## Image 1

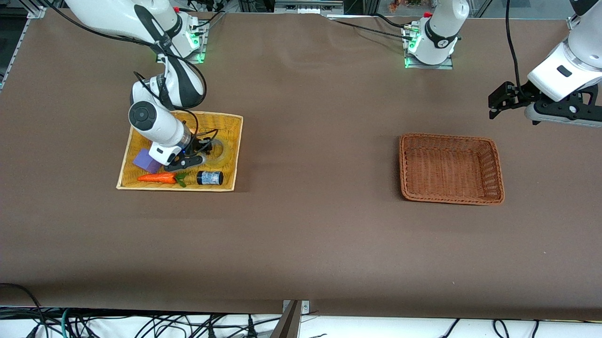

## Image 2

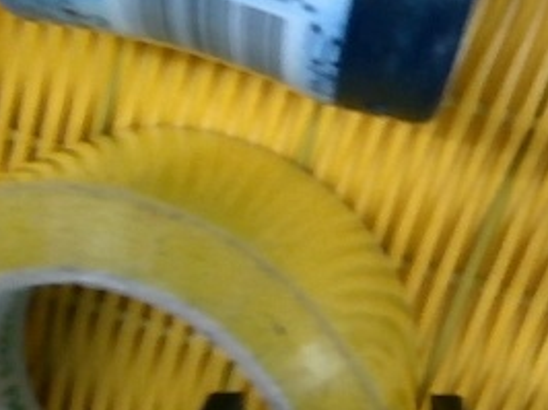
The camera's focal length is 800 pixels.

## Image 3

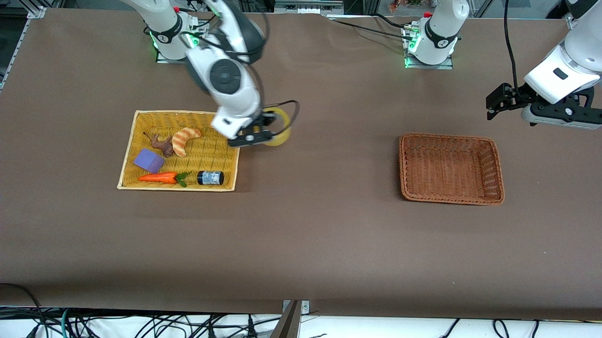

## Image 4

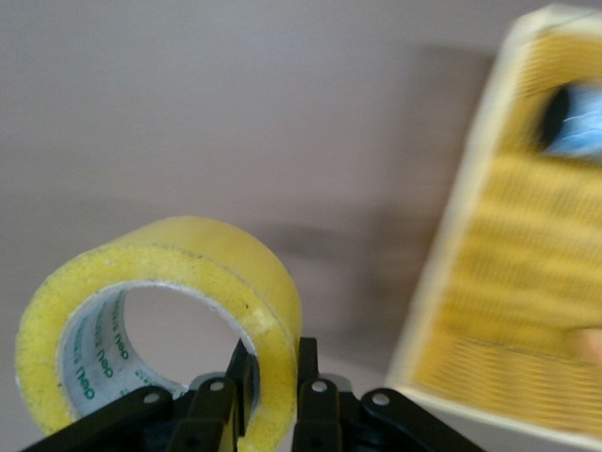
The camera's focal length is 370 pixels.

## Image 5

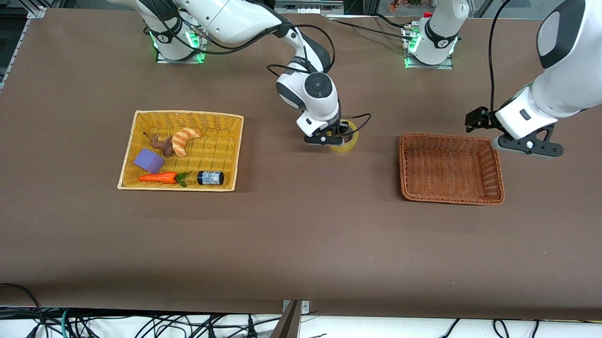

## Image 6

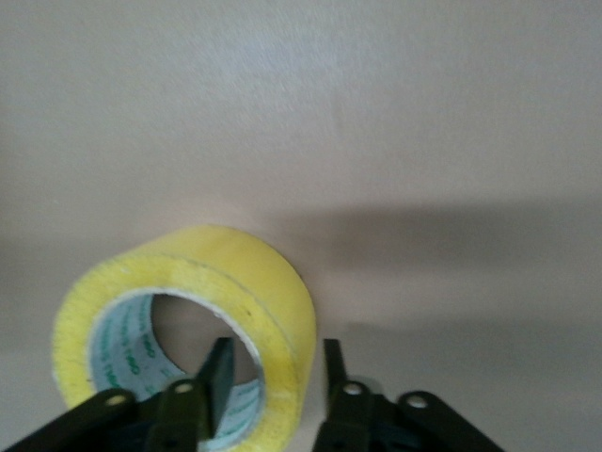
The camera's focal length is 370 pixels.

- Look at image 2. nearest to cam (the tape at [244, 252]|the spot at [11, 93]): The tape at [244, 252]
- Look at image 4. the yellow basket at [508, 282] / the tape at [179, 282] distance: 11.7 in
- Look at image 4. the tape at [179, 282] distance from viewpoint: 4.9 in
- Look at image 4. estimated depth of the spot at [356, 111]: 11.4 in
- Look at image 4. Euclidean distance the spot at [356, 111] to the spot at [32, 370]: 10.1 in
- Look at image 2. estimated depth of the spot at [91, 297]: 7.8 in
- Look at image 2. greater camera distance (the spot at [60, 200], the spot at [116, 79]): The spot at [116, 79]
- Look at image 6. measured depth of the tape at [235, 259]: 6.0 in
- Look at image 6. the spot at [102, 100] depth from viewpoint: 7.3 in
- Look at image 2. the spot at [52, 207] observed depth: 5.4 in
